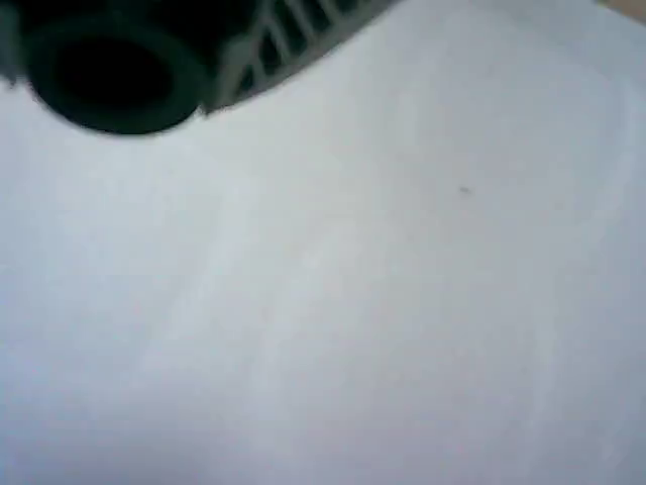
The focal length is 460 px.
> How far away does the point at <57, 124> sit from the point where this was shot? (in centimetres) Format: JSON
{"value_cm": 19.5}
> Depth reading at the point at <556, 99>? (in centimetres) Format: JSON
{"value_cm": 18.4}
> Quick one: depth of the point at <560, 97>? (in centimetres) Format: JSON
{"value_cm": 18.4}
